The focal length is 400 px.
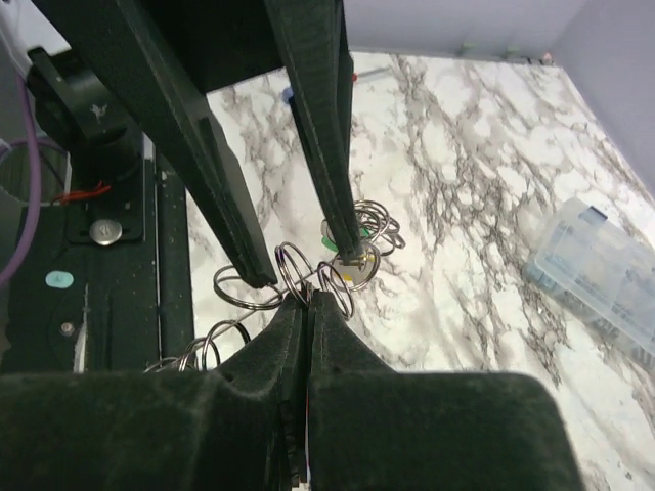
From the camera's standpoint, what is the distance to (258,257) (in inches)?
4.90

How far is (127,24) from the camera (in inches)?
3.50

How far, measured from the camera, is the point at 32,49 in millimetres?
303

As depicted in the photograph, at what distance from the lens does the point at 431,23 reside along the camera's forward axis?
2.286 feet

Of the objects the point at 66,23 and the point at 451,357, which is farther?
the point at 451,357

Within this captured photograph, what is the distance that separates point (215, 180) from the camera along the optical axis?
4.43 inches

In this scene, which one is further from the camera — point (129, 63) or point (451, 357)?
point (451, 357)

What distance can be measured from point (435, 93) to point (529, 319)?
1.240ft

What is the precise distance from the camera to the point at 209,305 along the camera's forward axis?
0.40 meters

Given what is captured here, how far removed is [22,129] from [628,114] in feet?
2.92

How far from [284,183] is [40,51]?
258 millimetres

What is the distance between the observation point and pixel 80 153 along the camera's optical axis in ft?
1.26

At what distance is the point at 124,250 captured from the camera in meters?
0.40

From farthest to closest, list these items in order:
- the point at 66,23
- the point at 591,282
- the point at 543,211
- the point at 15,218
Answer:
the point at 543,211 > the point at 591,282 > the point at 15,218 > the point at 66,23

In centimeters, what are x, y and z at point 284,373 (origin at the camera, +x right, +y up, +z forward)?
(-0.9, -2.3, 7.4)

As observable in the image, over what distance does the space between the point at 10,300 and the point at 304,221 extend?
0.956 feet

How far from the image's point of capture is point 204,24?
0.12m

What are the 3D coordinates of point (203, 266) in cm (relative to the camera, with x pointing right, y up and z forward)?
(-13.2, -1.9, 41.5)

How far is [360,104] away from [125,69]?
529mm

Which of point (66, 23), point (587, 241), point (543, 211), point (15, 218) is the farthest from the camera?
point (543, 211)

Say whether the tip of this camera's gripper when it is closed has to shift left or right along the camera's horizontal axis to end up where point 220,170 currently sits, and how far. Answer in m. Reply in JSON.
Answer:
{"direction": "left", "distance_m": 0.027}

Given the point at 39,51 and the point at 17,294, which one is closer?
the point at 39,51

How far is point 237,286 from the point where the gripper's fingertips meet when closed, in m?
0.28

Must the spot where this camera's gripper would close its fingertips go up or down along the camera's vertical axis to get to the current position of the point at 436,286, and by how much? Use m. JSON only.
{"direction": "down", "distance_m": 0.025}

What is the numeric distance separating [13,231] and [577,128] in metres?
0.82

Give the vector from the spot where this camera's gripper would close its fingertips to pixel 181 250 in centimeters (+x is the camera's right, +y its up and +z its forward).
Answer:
(-15.1, 1.8, 27.2)

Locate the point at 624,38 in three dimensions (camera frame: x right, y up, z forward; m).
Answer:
(0.499, 0.357, 0.673)
